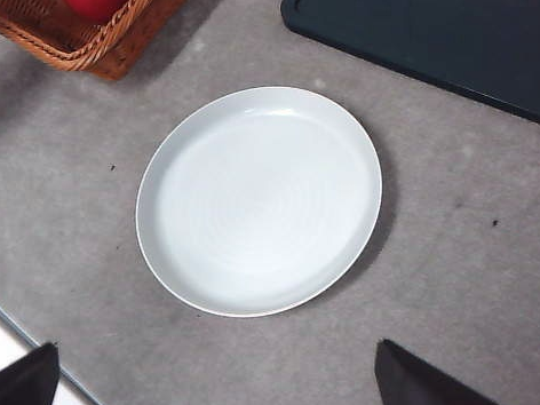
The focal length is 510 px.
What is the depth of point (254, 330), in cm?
36.0
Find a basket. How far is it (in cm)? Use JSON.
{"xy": [18, 1], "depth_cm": 53.4}
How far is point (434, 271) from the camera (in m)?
0.335
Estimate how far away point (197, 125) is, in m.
0.425
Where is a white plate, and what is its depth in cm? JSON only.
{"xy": [260, 195], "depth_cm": 39.3}
